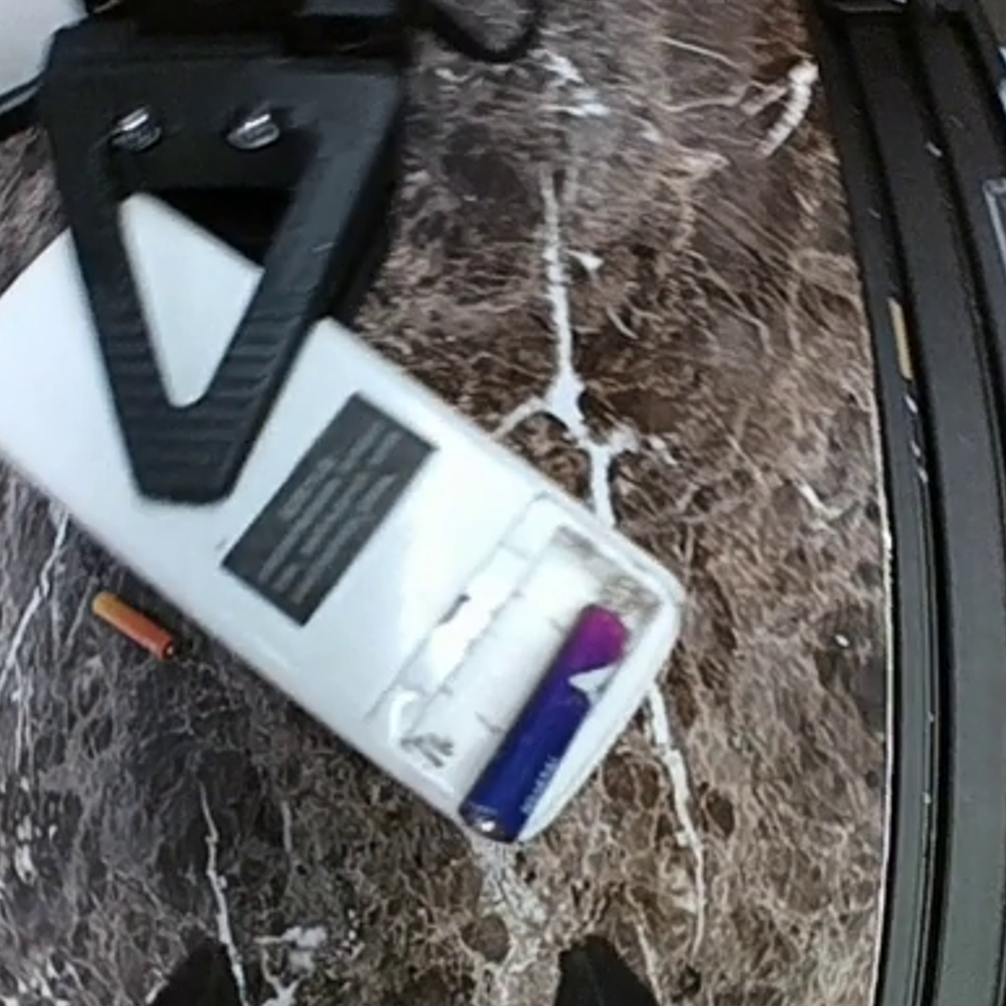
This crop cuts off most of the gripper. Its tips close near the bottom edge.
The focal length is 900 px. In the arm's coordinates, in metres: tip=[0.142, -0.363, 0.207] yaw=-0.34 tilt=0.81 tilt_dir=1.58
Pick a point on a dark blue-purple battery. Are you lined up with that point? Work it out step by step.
Dark blue-purple battery: at (496, 809)
Going straight down, the gripper lands at: (606, 857)
Error right in the picture ≈ 0.004 m
Error up in the picture ≈ 0.019 m
Picture right, in the arm's axes = (cos(yaw), sin(yaw)) = (cos(-0.34), sin(-0.34)) = (0.943, -0.333)
Picture up, in the arm's axes = (-sin(yaw), cos(yaw)) = (0.333, 0.943)
Move = error right × picture right + error up × picture up = 0.004 × (0.943, -0.333) + 0.019 × (0.333, 0.943) = (0.010, 0.017) m
Target = tip + move = (0.142, -0.363) + (0.010, 0.017) = (0.152, -0.346) m
Length of the move = √(0.010² + 0.017²) = 0.01972 m
Lined up (within 0.02 m)? 0.01972 < 0.02, so yes
